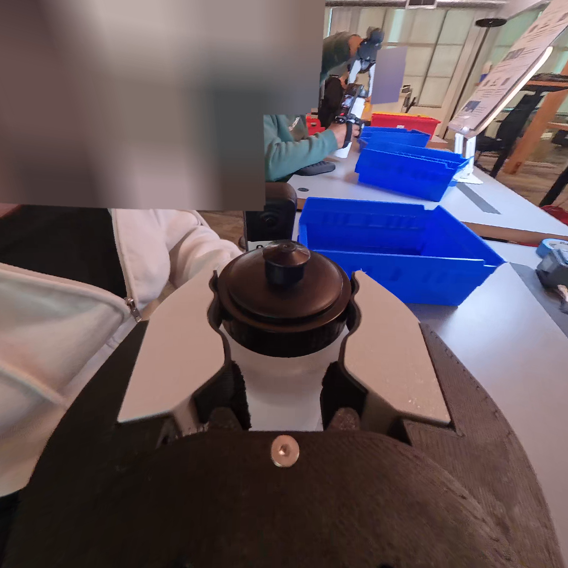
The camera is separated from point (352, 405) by 0.071 metres.
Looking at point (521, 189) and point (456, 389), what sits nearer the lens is point (456, 389).
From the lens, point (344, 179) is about 0.848 metres away.
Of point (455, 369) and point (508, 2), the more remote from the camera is point (508, 2).
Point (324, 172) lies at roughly 0.883 metres from the camera.
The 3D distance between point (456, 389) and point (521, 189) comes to 5.031 metres.
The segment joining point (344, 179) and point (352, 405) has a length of 0.899 metres.
